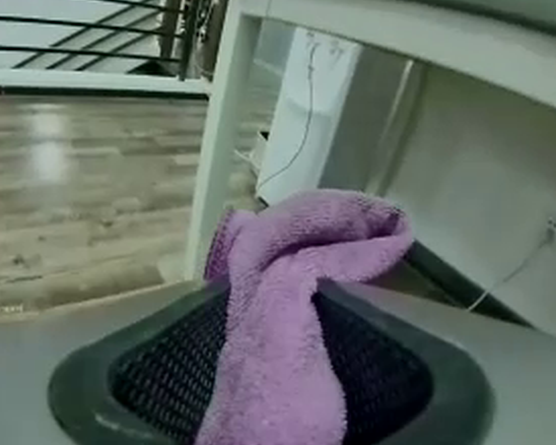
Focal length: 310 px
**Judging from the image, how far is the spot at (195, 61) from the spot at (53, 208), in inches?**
66.8 inches

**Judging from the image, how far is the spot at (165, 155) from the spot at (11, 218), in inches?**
28.4 inches

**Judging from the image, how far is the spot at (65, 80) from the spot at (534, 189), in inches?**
96.1 inches

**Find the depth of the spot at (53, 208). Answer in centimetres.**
89.2 centimetres

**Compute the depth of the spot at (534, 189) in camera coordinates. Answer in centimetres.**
75.2 centimetres

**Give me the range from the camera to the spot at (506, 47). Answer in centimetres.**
18.0 centimetres

